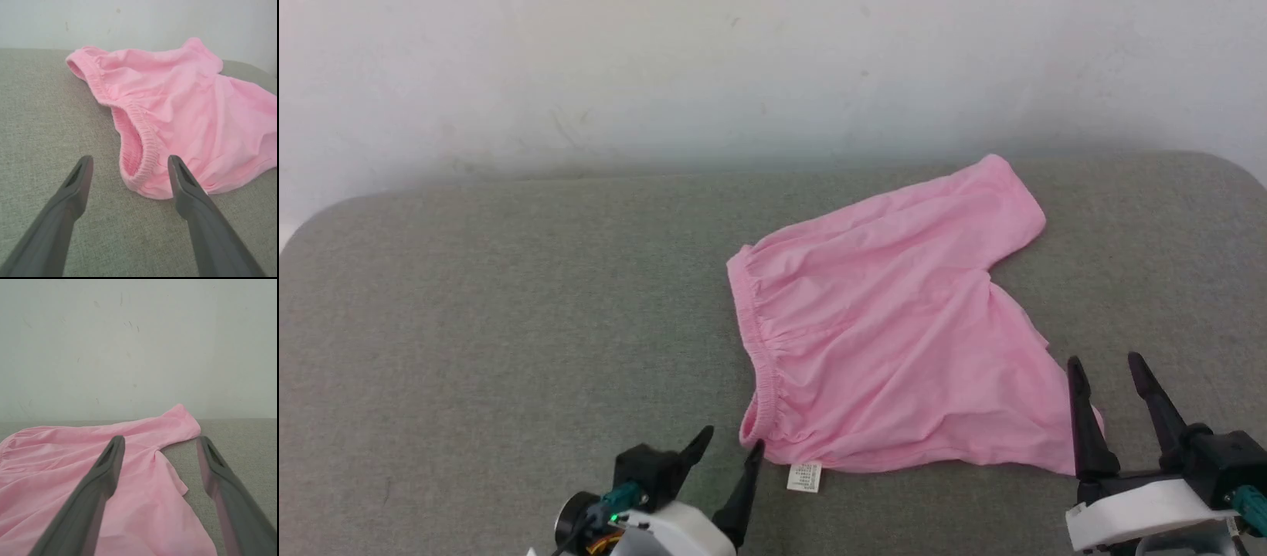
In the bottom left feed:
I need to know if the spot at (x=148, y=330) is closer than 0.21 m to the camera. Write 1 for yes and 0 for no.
0
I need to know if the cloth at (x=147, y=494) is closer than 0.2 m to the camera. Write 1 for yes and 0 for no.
0
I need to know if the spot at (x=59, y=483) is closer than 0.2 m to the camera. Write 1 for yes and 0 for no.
0
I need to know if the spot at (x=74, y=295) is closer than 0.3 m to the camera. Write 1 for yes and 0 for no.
0
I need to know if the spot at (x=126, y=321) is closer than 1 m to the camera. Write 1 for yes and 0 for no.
1
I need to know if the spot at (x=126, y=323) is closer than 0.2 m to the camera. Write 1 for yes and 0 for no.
0
